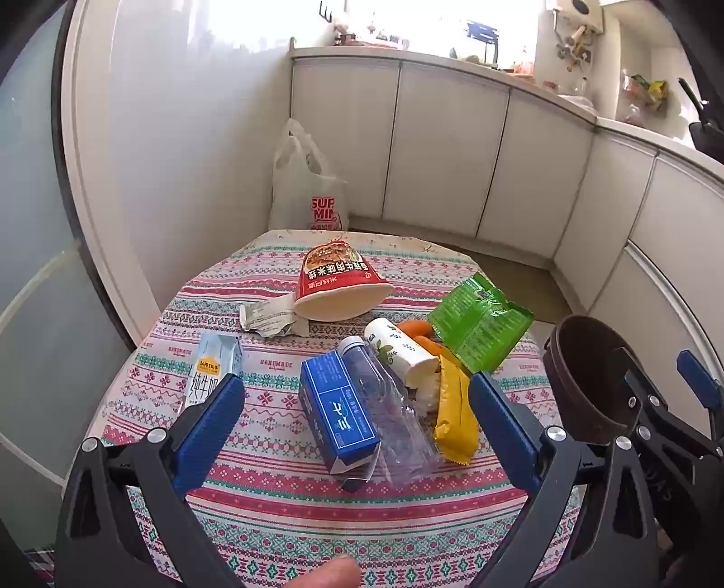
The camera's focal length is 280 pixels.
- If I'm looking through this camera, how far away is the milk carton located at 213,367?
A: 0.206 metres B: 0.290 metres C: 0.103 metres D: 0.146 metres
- B
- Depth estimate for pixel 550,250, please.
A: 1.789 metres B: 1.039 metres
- B
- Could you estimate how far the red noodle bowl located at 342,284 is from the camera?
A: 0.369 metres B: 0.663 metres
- A
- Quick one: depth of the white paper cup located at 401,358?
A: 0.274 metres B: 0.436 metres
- A
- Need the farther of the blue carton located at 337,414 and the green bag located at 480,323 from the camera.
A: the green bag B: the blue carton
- A
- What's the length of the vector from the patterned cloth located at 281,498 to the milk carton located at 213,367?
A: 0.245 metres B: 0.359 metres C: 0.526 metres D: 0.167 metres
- D
